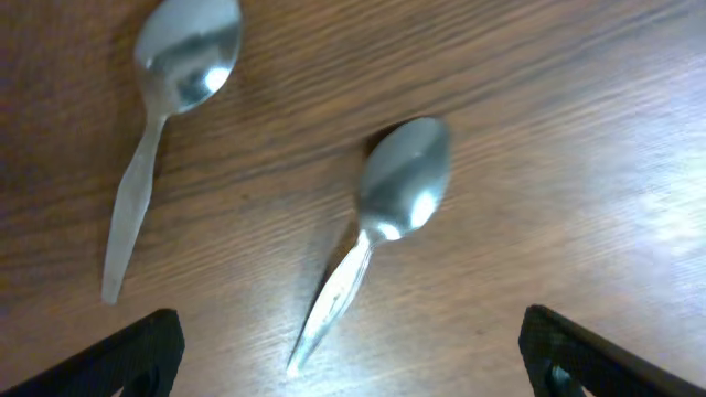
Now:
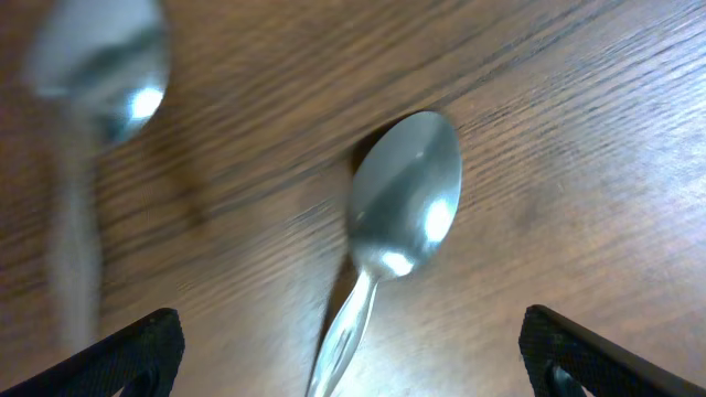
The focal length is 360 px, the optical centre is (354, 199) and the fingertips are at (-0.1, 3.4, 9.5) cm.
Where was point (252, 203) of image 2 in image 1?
[283, 170]
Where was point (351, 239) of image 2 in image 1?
[357, 210]
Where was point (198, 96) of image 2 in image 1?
[255, 80]
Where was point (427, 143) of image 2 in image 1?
[427, 143]
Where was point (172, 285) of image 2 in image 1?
[203, 231]
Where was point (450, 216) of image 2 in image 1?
[437, 203]
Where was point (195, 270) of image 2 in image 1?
[225, 221]
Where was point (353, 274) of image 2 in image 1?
[353, 241]
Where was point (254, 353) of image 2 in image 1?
[259, 301]
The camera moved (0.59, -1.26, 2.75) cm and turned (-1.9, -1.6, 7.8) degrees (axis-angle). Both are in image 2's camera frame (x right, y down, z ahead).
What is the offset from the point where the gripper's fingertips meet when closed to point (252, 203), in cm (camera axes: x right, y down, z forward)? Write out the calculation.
Same point in image 1: (283, 170)
Lens distortion: small
Without the rotation = (283, 170) rotated by (1.9, 1.6, -7.8) degrees = (289, 167)
Disparity in x = 289 - 252 = 37 px
Pixels from centre = 289 - 354 = -65 px
Depth = (focal length * move right - pixels from centre * move ahead) / disparity = (360 * 0.59 - (-65) * 2.75) / 37 = (212.4 - (-178.75)) / 37 = 391.15 / 37 = 10.6 cm
Right of the camera = (x - centre x) * depth / focal length = (252 - 354) * 10.6 / 360 = -3.0 cm
Down from the camera = (y - centre y) * depth / focal length = (203 - 199) * 10.6 / 360 = 0.1 cm
From the fingertips = (right, down, depth) - fingertips = (-3.0, 0.1, 10.6) - (-0.1, 3.4, 9.5) = (-2.9, -3.3, 1.1) cm
Between the fingers? no
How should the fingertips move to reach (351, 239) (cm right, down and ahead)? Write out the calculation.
Same point in image 1: (357, 210)
Lens distortion: small
Without the rotation = (357, 210) rotated by (1.9, 1.6, -7.8) degrees = (368, 197)
Disparity in y = 197 - 239 = -42 px
Pixels from centre = 197 - 199 = -2 px
Depth = (focal length * move down - pixels from centre * move ahead) / disparity = (360 * (-1.26) - (-2) * 2.75) / (-42) = (-453.6 - (-5.5)) / (-42) = -448.1 / (-42) = 10.7 cm
Right of the camera = (x - centre x) * depth / focal length = (351 - 354) * 10.7 / 360 = -0.1 cm
Down from the camera = (y - centre y) * depth / focal length = (239 - 199) * 10.7 / 360 = 1.2 cm
From the fingertips = (right, down, depth) - fingertips = (-0.1, 1.2, 10.7) - (-0.1, 3.4, 9.5) = (0.0, -2.2, 1.2) cm
Between the fingers? no
